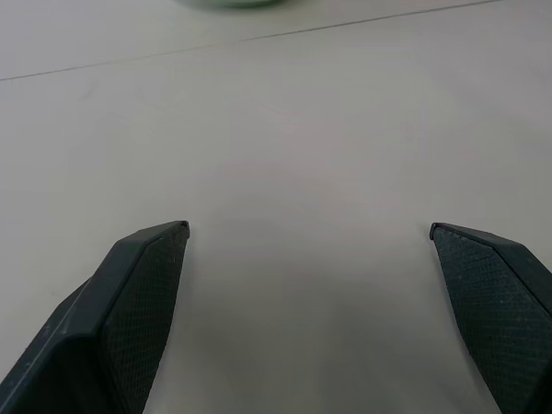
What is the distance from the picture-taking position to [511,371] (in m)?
0.065

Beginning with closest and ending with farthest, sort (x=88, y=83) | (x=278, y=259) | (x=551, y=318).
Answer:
1. (x=551, y=318)
2. (x=278, y=259)
3. (x=88, y=83)

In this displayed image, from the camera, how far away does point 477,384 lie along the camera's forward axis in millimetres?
84

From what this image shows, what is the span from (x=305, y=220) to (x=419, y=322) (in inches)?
1.70

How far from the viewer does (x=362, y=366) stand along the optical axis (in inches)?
3.39

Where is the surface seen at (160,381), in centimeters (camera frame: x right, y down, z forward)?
(-2.6, 4.0, 8.3)

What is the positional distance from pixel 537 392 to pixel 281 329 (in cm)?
5.3

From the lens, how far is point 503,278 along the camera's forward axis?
0.070m

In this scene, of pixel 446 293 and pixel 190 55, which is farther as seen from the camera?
pixel 190 55

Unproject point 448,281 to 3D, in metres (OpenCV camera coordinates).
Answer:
(0.042, 0.018, 0.088)

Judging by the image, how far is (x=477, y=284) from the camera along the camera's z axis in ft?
0.253

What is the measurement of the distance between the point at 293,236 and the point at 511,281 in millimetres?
58

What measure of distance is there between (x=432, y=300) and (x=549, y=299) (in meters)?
0.038

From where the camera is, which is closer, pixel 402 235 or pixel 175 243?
pixel 175 243

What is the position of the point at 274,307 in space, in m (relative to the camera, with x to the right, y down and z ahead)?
(0.000, 0.026, 0.096)

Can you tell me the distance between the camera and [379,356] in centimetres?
8.7

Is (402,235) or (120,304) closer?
(120,304)

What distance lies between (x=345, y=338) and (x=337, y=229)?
34mm

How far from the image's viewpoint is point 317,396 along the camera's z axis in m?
0.082

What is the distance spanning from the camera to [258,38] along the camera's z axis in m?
0.206

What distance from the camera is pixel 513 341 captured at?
6.5 centimetres

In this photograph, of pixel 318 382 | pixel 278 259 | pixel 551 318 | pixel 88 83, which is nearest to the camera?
pixel 551 318
